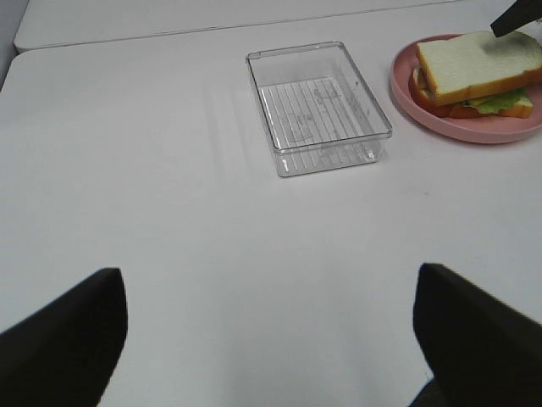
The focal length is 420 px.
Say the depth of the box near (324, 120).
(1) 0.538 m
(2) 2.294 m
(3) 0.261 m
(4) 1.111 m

(1)

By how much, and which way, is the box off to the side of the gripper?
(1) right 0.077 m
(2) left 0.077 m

(1)

